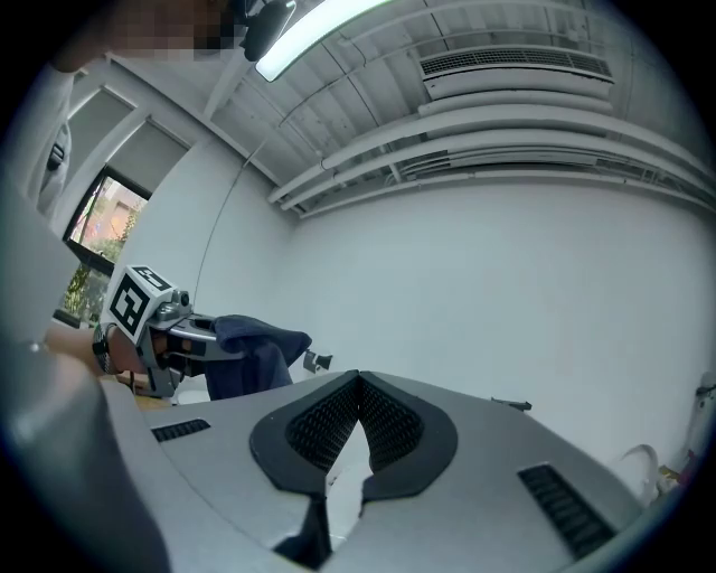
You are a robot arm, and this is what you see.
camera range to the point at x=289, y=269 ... 177.0 cm
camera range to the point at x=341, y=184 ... 186.6 cm
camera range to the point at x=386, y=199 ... 142.5 cm
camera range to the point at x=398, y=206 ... 132.0 cm
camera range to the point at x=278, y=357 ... 19.2 cm
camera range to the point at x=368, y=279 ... 118.7 cm
